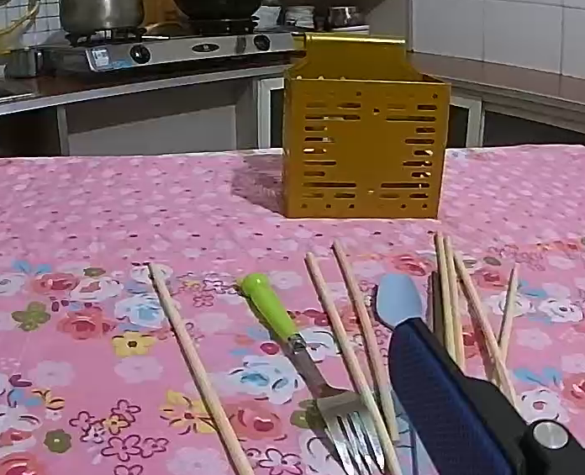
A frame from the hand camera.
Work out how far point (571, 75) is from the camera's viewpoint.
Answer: 1583 mm
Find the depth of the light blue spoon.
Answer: 345 mm
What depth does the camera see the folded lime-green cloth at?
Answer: not in this picture
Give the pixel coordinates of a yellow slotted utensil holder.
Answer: (366, 138)
